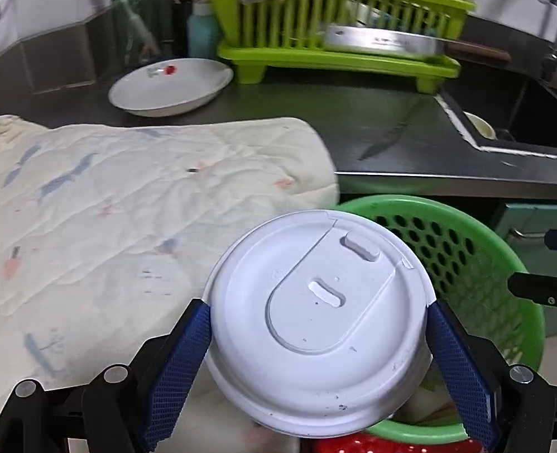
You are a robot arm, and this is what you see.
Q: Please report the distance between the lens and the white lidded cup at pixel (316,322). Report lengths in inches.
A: 4.4
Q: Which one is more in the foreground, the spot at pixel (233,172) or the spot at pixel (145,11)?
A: spot at pixel (233,172)
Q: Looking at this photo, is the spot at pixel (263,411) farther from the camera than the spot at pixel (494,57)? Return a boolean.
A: false
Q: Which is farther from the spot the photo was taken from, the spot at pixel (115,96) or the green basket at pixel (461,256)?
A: spot at pixel (115,96)
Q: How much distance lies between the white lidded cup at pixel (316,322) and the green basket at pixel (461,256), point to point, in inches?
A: 13.3
